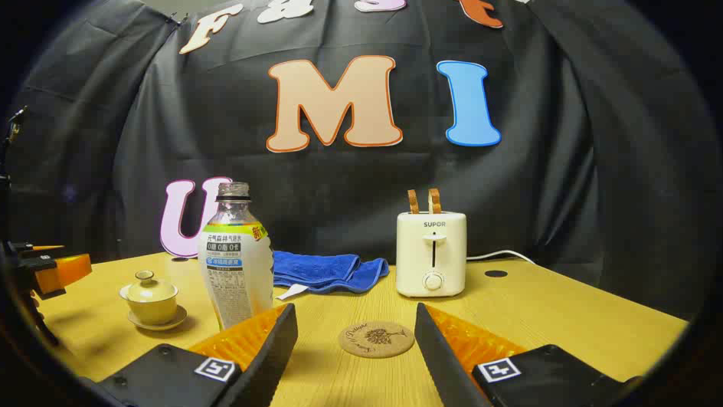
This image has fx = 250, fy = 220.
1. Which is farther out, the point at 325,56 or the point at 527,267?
the point at 325,56
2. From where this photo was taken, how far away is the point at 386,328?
11.9 in
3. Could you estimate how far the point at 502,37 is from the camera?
22.4 in
